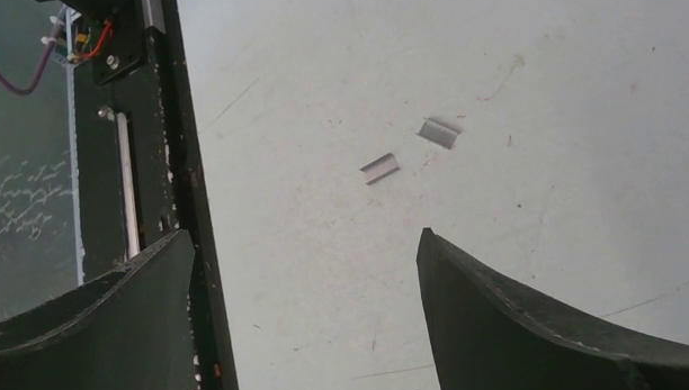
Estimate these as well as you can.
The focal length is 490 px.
Range to the point at <66, 83>? Tell me briefly. Answer: Looks like 52.6 cm.
What's nearer the camera in this picture, the point at <337, 129> or the point at <546, 259>? Tell me briefly. Answer: I'd say the point at <546, 259>.
How far into the scene is the point at <124, 162>, counting from the camera? Tell me briefly. Answer: Around 46.3 cm.
Estimate the camera's range to the point at <510, 33>. Tell me briefly. Answer: Roughly 34.4 cm.
I want to know how far the point at <45, 337> is from the camera. Tell me briefly. Answer: Its depth is about 7.0 cm.
